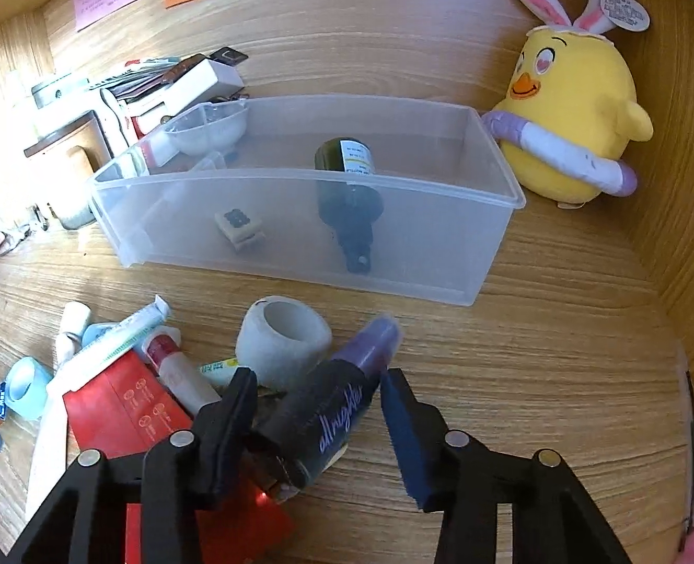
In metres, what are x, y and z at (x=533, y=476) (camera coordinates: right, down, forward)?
(0.048, 0.047, 0.059)

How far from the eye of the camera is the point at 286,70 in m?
0.32

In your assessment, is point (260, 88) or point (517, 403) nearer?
point (517, 403)

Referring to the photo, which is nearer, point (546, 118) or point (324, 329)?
point (324, 329)

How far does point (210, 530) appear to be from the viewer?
6.8 cm

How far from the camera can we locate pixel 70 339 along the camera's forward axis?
0.14 meters

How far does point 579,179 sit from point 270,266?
0.23 m

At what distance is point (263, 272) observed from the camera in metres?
0.20

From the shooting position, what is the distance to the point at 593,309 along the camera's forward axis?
0.565 feet

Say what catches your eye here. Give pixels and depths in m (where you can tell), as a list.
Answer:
- green bottle (349,197): 0.139 m
- black-and-purple tube (333,401): 0.096 m
- red packet (135,416): 0.104 m
- clear bin (490,181)
- small block (239,224): 0.165 m

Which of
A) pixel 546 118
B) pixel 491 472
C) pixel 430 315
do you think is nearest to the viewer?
pixel 491 472

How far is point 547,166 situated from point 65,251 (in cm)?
44.2

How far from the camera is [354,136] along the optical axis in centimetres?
26.6

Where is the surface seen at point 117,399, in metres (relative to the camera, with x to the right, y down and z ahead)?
(-0.102, 0.052, 0.111)

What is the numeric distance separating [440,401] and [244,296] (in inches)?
4.92

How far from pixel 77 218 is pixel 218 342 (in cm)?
24.9

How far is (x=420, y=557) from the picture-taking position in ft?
0.29

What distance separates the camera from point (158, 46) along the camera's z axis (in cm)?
29.3
